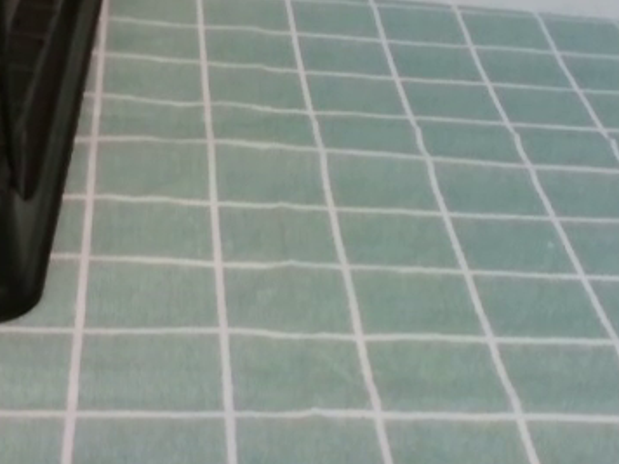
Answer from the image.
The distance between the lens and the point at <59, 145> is 331 millimetres.
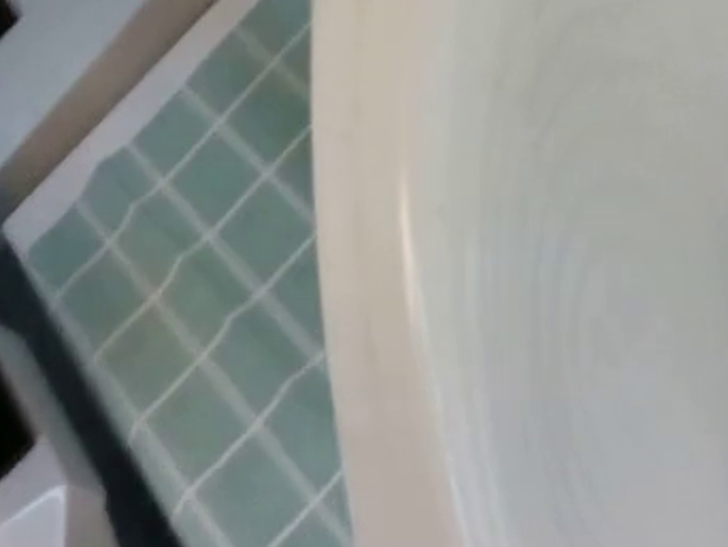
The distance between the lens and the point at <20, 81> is 680 millimetres.
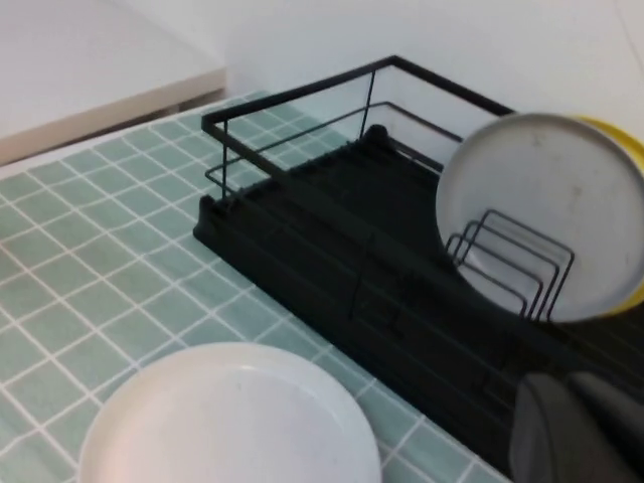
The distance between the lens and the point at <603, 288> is 488 millimetres.
